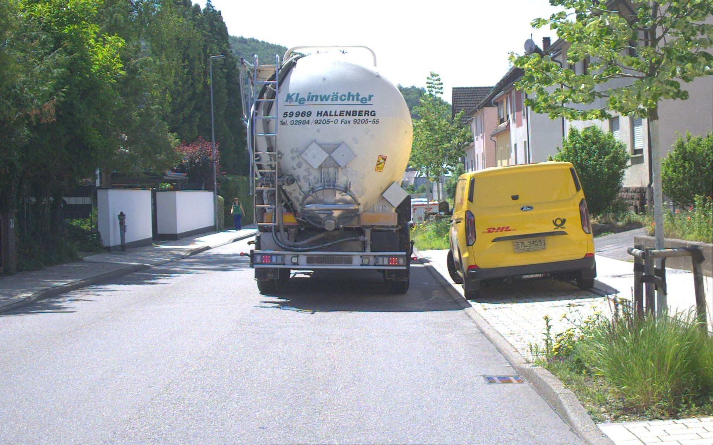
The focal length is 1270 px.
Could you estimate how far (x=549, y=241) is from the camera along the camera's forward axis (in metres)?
18.3

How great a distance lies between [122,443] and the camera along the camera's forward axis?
8.00 meters

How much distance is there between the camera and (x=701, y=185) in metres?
23.8

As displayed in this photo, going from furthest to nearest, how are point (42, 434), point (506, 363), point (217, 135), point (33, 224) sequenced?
point (217, 135)
point (33, 224)
point (506, 363)
point (42, 434)

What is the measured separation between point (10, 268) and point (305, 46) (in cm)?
921

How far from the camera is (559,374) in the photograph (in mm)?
10335

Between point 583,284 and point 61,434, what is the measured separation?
1336 centimetres

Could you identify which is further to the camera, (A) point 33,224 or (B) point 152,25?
(B) point 152,25

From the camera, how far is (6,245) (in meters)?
25.1

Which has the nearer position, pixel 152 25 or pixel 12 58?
pixel 12 58

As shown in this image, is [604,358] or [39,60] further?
[39,60]

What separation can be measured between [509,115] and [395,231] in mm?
59329

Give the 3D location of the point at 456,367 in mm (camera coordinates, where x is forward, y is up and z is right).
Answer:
(11790, -1375, 944)

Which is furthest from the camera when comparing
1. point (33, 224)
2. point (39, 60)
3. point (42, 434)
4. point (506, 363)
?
point (33, 224)

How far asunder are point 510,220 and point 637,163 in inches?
785

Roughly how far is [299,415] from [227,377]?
2.10 meters

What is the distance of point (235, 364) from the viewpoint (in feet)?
39.0

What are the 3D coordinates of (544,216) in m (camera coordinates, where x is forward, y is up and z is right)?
(18.37, 0.02, 2.74)

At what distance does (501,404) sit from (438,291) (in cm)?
1172

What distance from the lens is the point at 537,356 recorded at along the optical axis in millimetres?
12239

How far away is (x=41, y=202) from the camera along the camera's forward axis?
28.3 m

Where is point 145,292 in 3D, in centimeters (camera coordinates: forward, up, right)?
(2129, -125, -350)

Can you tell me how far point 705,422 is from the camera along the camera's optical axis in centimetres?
834
